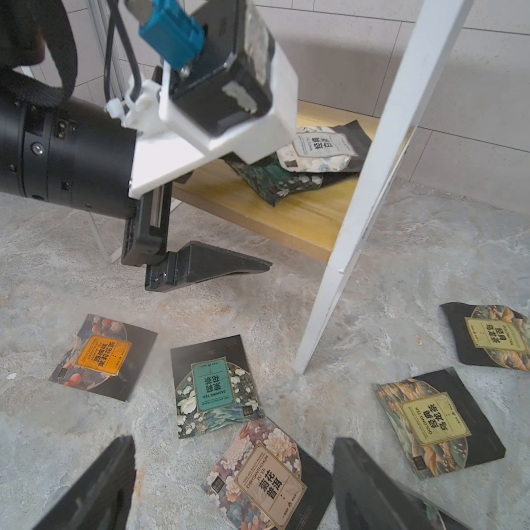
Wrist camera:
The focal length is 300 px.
Along the tool axis, the white frame leg at pixel (439, 20) sits beyond the tool tip by 6.7 cm.
Centering the tool tip on the white frame leg at pixel (439, 20) calls for a sideways translation of 7.0 cm to the right.
The gripper, to aim squarely at the white frame leg at pixel (439, 20), must move in the image up.
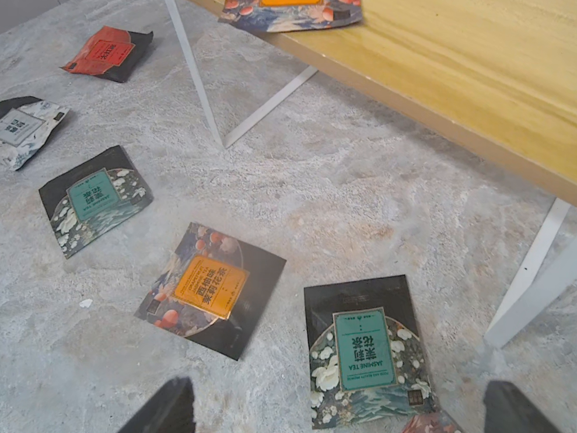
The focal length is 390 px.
Along the tool axis, the dark tea bag at pixel (207, 299) sits beyond the tool tip by 16.8 cm.
Centering the tool tip on the dark tea bag at pixel (207, 299) calls for a sideways translation of 10.1 cm to the left.
